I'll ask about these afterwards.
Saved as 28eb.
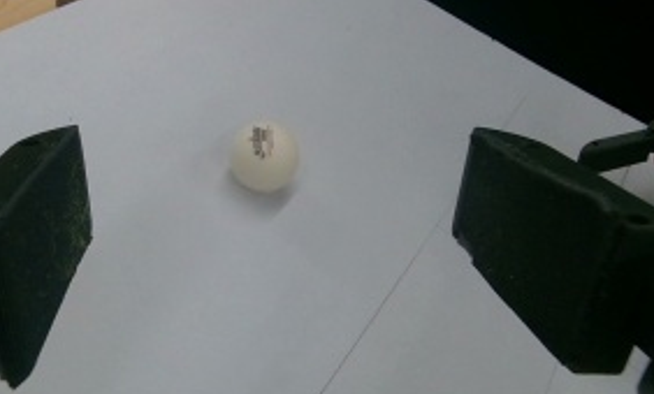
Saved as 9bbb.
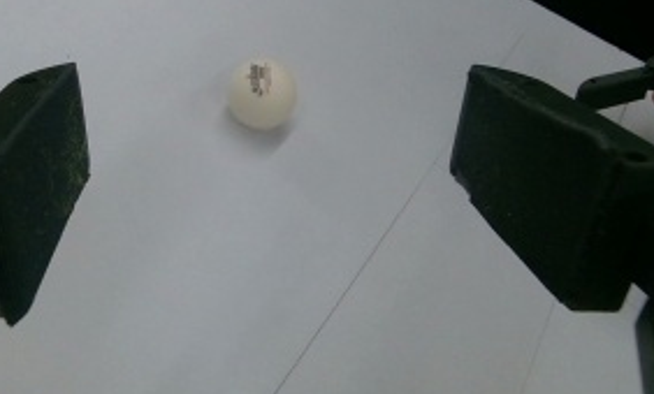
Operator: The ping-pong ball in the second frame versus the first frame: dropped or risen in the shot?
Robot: Risen
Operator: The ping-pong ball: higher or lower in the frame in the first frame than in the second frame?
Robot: Lower
